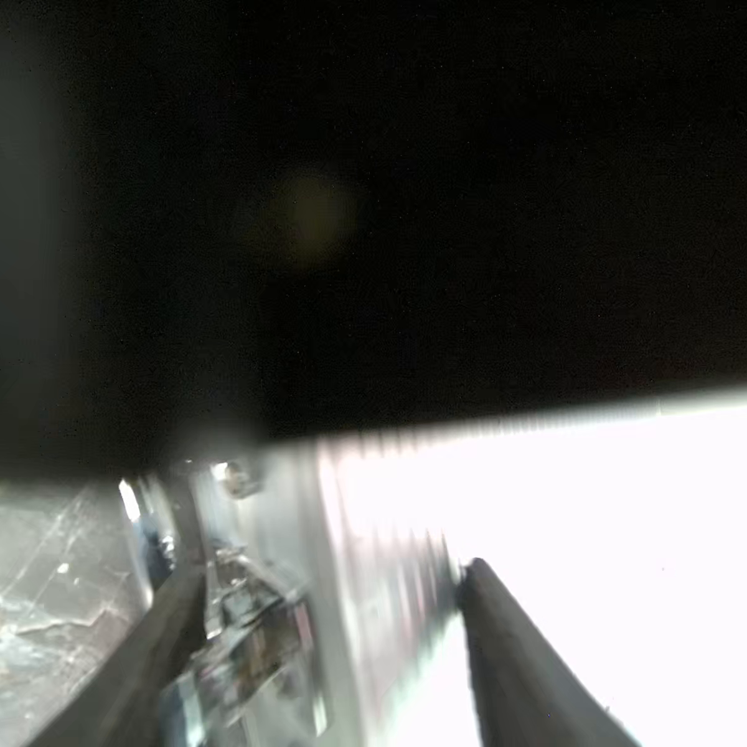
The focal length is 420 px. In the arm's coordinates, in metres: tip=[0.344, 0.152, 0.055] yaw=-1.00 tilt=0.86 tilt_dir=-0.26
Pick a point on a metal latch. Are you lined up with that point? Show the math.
Metal latch: at (251, 621)
Spot straight below the gripper: (330, 601)
Gap right in the picture ≈ -0.020 m
Gap up in the picture ≈ 0.001 m
Picture right, in the arm's axes = (cos(yaw), sin(yaw)) = (cos(-1.00), sin(-1.00)) = (0.540, -0.841)
Picture up, in the arm's axes = (-sin(yaw), cos(yaw)) = (0.841, 0.540)
Move = gap right × picture right + gap up × picture up = -0.020 × (0.540, -0.841) + 0.001 × (0.841, 0.540) = (-0.010, 0.017) m
Target = tip + move = (0.344, 0.152) + (-0.010, 0.017) = (0.334, 0.169) m
Distance to move = √((-0.010)² + 0.017²) = 0.01972 m
Lined up (within 0.02 m)? 0.01972 < 0.02, so yes
